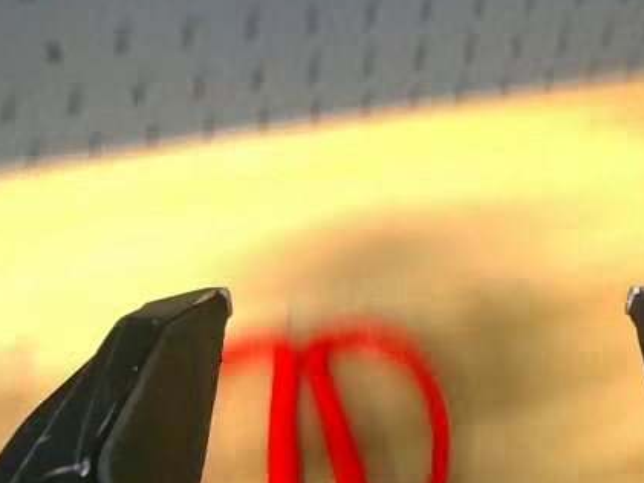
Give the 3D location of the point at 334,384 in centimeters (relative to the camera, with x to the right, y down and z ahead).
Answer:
(0.4, 5.0, 21.0)

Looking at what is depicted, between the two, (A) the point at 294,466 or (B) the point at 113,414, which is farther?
(A) the point at 294,466

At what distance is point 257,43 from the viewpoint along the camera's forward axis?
265 millimetres

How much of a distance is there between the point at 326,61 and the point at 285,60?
1.9 cm

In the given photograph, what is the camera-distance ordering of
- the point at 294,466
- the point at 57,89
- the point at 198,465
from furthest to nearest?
the point at 57,89 > the point at 294,466 > the point at 198,465

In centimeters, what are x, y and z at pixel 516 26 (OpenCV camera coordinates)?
(9.2, -10.3, 28.1)

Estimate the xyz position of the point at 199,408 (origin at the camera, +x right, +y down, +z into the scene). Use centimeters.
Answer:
(-1.7, 2.4, 8.8)

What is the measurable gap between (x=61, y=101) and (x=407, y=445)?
202 millimetres

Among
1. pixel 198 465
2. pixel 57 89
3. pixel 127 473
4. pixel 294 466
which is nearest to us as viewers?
pixel 127 473

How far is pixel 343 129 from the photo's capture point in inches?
11.65

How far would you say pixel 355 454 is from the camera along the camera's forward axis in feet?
0.633

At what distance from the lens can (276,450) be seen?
0.195 metres

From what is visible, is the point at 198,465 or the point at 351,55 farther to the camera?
the point at 351,55

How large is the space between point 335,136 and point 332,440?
151 mm

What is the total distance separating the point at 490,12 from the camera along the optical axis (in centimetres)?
27.3

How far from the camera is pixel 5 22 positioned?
0.238 meters

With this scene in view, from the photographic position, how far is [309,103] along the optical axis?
0.961 ft

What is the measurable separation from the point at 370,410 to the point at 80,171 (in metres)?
0.174

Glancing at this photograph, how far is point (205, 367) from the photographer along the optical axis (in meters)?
0.094

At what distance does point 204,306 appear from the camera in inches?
3.71

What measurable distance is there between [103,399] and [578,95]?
300mm

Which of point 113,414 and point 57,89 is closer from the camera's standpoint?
point 113,414

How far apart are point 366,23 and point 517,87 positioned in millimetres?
92
